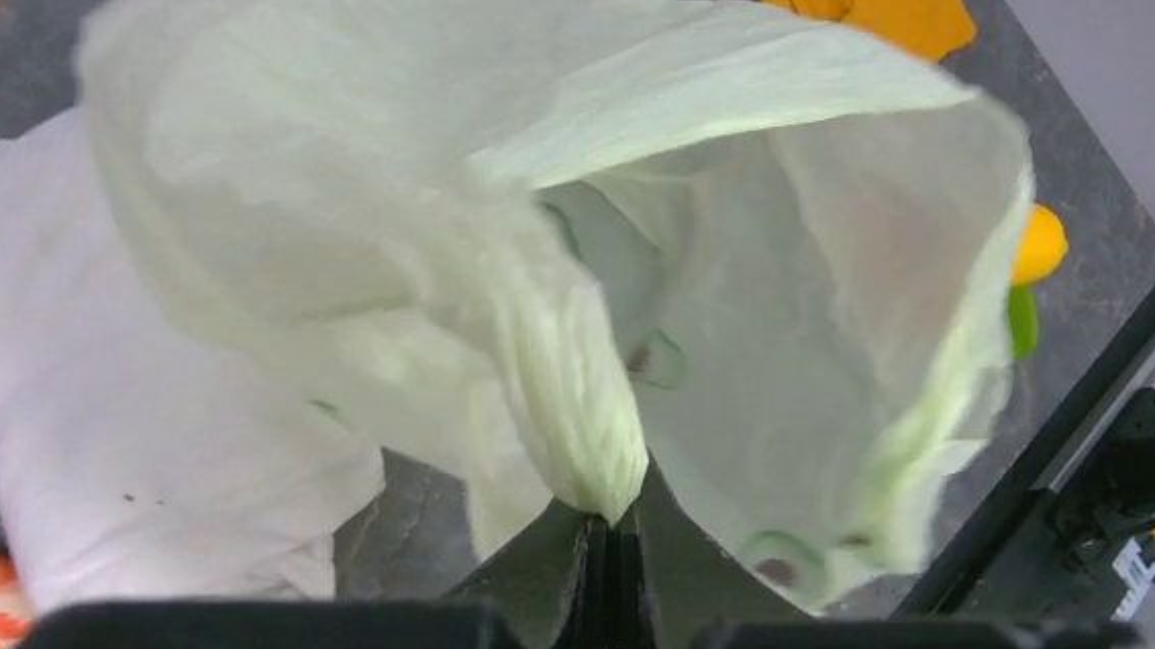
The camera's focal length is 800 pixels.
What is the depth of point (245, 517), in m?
0.39
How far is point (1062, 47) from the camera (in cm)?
80.4
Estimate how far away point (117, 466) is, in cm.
36.7
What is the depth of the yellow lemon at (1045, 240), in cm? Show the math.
Physical size ≈ 4.8 cm
Edge pixels: (1032, 282), (1054, 216)
Size in pixels = √((1054 − 1032)² + (282 − 216)²) = 70 px
Depth = focal length × physical size ÷ size in pixels = 800 × 4.8 ÷ 70 = 54.9 cm
